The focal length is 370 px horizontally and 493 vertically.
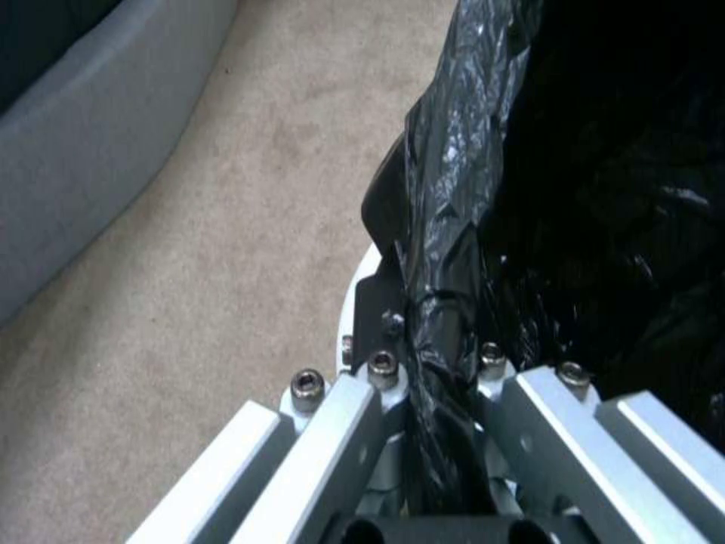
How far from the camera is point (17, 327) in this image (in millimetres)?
481

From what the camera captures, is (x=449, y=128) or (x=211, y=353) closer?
(x=449, y=128)

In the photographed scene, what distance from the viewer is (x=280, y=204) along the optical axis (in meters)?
0.598

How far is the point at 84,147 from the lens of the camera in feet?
1.578

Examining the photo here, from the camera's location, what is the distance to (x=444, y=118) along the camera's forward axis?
0.106 m

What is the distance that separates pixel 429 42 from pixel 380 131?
290 millimetres

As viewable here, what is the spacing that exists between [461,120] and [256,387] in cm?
41.8

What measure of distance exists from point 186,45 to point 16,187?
0.327 metres

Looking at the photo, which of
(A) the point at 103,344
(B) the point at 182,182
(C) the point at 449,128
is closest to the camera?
(C) the point at 449,128

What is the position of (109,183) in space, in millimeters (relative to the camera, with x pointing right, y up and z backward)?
(-377, 108, -536)

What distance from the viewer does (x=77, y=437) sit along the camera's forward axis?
425 millimetres

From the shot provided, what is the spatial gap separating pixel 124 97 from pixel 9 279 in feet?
0.766

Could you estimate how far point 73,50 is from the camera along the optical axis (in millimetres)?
456

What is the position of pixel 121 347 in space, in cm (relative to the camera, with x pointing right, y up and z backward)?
(-31.9, -6.7, -47.7)

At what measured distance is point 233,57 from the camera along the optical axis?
78.7 cm

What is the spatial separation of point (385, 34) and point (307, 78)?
228 mm

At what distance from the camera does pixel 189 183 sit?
612 mm

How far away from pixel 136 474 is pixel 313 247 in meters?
0.313

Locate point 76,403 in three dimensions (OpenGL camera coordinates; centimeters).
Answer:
(-35.2, -11.4, -44.2)

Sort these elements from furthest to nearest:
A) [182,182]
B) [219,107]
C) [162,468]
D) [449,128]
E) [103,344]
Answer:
1. [219,107]
2. [182,182]
3. [103,344]
4. [162,468]
5. [449,128]

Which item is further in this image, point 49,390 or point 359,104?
point 359,104

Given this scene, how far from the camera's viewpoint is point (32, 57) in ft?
1.356

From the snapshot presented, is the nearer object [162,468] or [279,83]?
[162,468]
